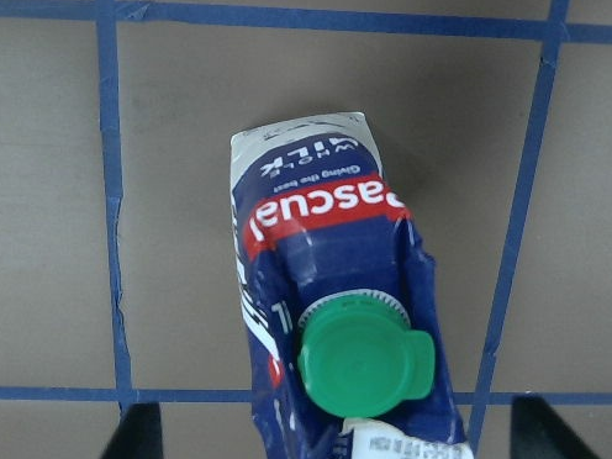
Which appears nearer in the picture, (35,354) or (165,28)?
(165,28)

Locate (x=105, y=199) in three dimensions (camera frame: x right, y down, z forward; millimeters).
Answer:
(-115, -17, 325)

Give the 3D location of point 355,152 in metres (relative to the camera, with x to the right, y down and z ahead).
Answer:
(0.016, -0.024, 0.179)

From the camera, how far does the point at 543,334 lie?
0.380m

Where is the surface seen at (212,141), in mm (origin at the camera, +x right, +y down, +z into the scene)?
(-52, -49, 316)

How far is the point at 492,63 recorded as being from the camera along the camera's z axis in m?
0.310

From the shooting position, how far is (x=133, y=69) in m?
0.298

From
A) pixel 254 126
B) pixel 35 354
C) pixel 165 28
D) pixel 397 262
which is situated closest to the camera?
pixel 397 262

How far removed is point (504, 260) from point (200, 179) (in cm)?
19.0

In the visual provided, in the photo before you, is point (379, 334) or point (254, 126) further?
point (254, 126)

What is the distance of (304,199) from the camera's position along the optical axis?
0.534 ft

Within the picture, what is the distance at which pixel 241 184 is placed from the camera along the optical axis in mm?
208

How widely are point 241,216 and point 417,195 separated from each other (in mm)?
175

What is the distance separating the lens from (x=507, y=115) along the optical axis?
32.1 cm

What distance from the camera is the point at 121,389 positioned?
0.375 m

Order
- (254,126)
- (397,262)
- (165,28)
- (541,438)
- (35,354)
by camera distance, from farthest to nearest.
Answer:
(35,354) → (254,126) → (165,28) → (397,262) → (541,438)

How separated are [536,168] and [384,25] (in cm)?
12.2

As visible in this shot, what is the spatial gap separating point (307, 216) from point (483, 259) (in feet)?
0.737

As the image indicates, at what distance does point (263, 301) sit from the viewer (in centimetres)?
14.8

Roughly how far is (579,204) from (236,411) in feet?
0.831

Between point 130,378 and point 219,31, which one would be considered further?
point 130,378

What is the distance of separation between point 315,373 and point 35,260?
0.249m

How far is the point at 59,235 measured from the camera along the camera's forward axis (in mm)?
332
